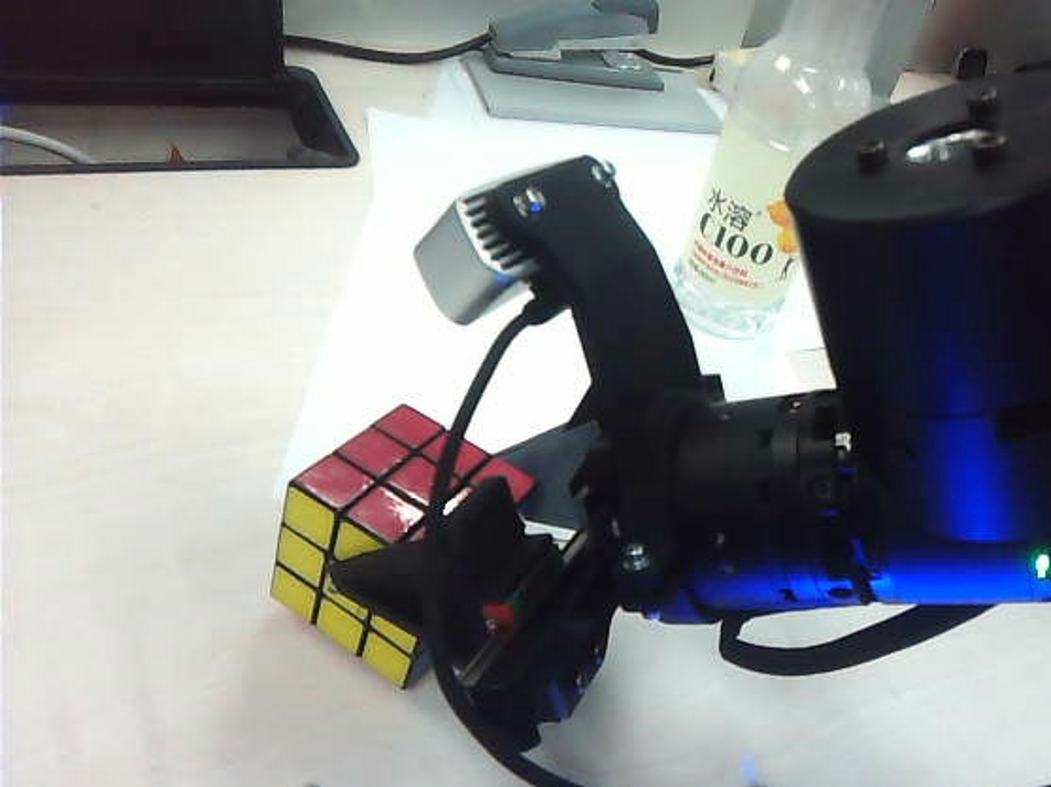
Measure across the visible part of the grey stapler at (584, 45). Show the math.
True size ≈ 11.6 cm
Opposite edges: (487, 45), (642, 45)
Size in pixels = 642 − 487 = 155 px
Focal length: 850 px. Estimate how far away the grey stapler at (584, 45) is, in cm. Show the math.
Distance = focal length × true size ÷ size in pixels = 850 × 11.6 ÷ 155 = 63.6 cm
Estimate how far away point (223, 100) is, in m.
0.526
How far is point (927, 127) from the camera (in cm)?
16.7
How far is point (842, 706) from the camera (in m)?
0.332
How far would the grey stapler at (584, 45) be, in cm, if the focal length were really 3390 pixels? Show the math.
Distance = focal length × true size ÷ size in pixels = 3390 × 11.6 ÷ 155 = 253.7 cm
